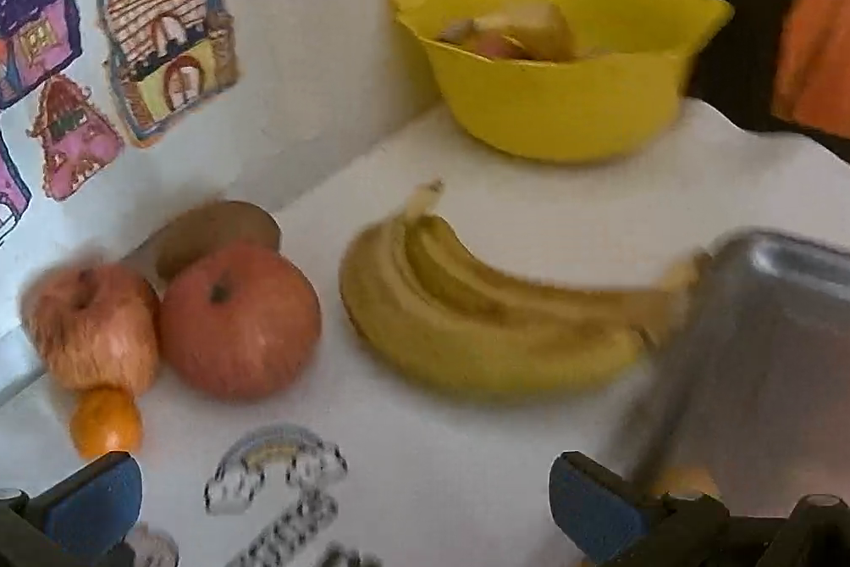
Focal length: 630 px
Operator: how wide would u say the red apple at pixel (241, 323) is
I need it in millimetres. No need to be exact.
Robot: 69
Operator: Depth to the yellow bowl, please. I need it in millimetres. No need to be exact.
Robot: 334
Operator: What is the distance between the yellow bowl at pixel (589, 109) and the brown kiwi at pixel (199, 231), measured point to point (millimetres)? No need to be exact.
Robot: 228
